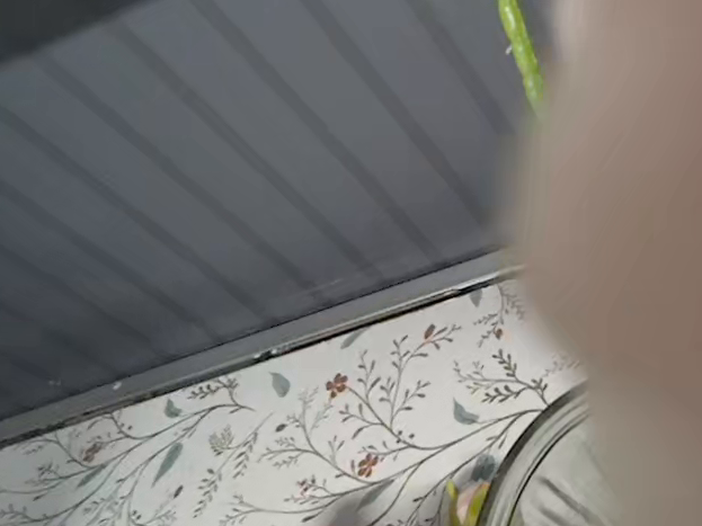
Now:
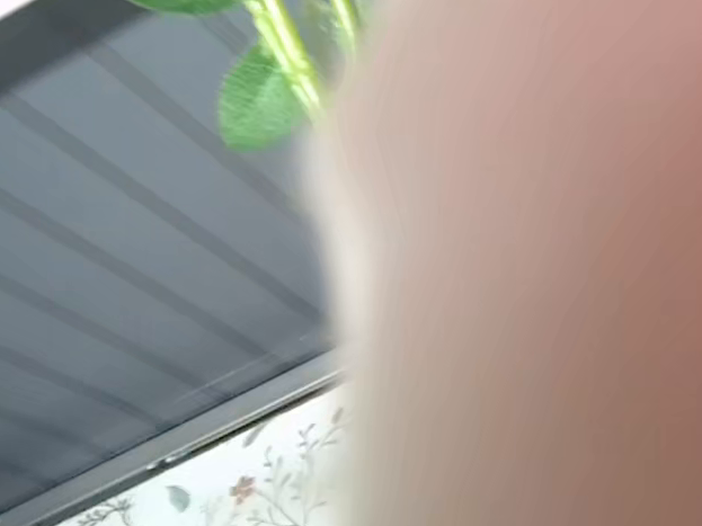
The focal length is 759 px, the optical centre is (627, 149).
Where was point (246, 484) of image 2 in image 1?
[340, 381]
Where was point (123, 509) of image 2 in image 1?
[230, 387]
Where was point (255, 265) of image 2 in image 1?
[374, 175]
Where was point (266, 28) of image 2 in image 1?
out of view
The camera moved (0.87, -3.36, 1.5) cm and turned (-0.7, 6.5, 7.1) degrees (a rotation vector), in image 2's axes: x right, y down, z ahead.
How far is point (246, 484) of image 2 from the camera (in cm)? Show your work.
In image 1: (340, 381)
Lens distortion: small, but non-square pixels can throw off triangulation
Depth: about 53.0 cm
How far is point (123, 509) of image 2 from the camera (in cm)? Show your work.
In image 1: (230, 387)
Lens distortion: small, but non-square pixels can throw off triangulation
Depth: about 55.7 cm
